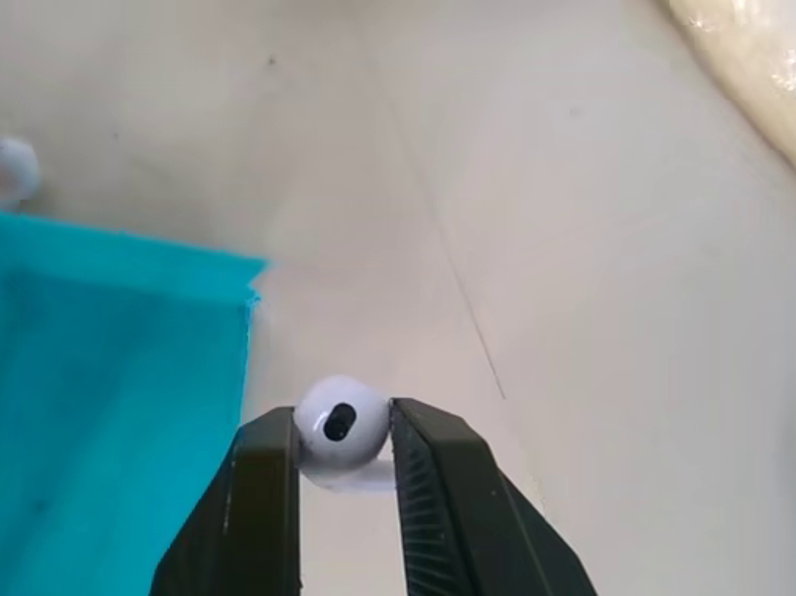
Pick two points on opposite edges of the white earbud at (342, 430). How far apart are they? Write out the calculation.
True size ≈ 1.9 cm
Opposite edges: (339, 376), (346, 488)
Apparent size = √((346 − 339)² + (488 − 376)²) = 112 px
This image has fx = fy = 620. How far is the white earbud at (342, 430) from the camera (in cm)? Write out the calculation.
Distance = focal length × true size ÷ apparent size = 620 × 1.9 ÷ 112 = 10.5 cm
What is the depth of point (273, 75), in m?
0.255
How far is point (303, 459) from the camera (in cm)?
9.8
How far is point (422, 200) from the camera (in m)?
0.265
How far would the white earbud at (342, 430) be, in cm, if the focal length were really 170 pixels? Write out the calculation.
Distance = focal length × true size ÷ apparent size = 170 × 1.9 ÷ 112 = 2.9 cm
